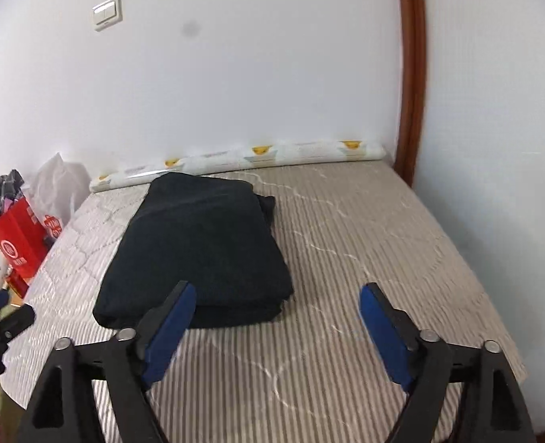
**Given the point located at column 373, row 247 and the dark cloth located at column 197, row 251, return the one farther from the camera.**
point located at column 373, row 247

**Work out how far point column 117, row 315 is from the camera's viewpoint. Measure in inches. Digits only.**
10.2

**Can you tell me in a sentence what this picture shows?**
A dark garment lies loosely folded on a light, patterned surface against a wall, with two dark gripper fingers reaching in from the bottom of the frame.

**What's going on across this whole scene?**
A dark piece of clothing is spread in a rough rectangle on a pale patterned surface, with a strip of white and yellow material along the back edge. Behind it is a plain white wall with a brown vertical post on the right, and some red items and a clear plastic bag sit at the left edge. Two dark gripper fingers come in from below, not touching the garment.

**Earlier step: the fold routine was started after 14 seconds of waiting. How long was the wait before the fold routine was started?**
The wait was 14 seconds.

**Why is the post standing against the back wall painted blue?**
It's actually brown.

